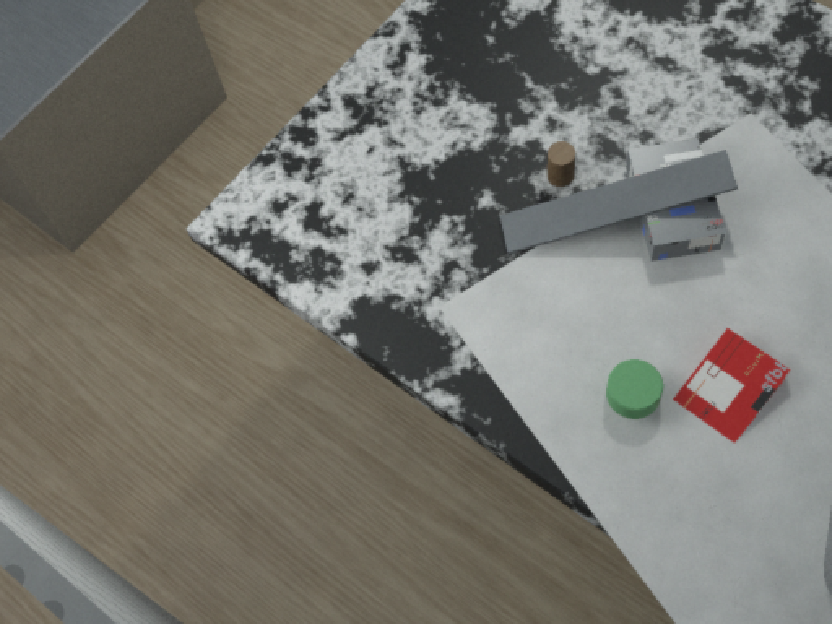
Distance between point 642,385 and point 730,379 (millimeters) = 88
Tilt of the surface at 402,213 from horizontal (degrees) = 0
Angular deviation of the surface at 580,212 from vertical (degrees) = 77
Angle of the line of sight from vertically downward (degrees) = 27
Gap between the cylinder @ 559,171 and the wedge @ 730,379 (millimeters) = 232
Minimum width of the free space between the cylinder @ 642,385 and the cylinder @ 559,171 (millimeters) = 220
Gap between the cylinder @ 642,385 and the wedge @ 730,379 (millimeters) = 11
